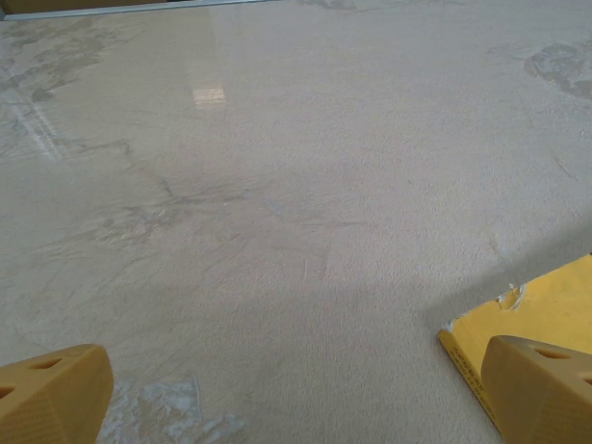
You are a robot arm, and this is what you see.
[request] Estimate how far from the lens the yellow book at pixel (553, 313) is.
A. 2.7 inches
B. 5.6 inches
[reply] B. 5.6 inches
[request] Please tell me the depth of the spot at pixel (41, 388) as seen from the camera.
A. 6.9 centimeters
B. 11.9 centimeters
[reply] A. 6.9 centimeters
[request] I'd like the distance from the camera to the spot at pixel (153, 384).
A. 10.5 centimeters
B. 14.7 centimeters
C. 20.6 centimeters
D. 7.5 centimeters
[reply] B. 14.7 centimeters
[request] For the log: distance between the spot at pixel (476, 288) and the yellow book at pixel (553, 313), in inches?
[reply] 1.2 inches
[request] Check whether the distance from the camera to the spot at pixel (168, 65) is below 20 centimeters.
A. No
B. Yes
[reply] A. No
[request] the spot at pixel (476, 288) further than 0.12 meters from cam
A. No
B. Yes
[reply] B. Yes
